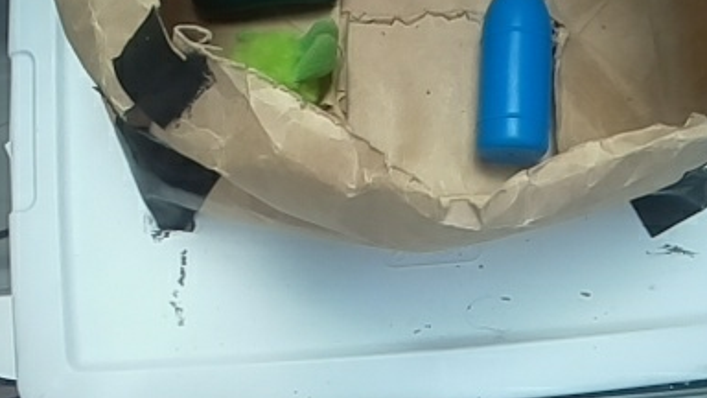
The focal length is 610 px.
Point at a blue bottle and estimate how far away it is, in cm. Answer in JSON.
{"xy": [514, 56], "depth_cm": 27.0}
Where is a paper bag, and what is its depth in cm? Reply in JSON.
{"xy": [352, 194], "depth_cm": 17.1}
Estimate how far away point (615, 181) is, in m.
0.17
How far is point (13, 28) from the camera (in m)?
0.30
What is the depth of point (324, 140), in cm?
16.9
